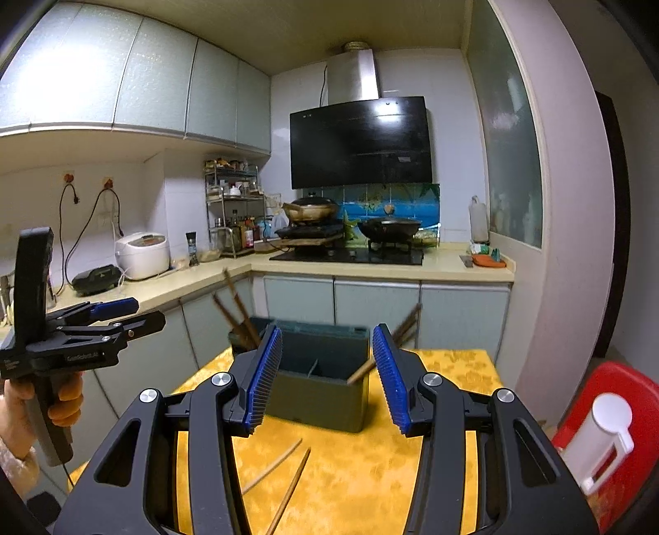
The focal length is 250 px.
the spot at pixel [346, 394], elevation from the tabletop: 9.0 centimeters
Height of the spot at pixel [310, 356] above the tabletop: 12.0 centimeters
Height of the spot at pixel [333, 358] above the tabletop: 12.0 centimeters
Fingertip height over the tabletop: 26.3 centimeters
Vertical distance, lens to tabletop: 32.8 centimeters
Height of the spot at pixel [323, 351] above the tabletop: 13.2 centimeters
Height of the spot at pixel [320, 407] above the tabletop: 5.4 centimeters
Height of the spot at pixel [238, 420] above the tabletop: 27.1 centimeters
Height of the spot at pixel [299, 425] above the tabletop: 0.0 centimeters
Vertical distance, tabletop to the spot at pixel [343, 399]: 7.9 centimeters
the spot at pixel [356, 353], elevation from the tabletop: 13.4 centimeters
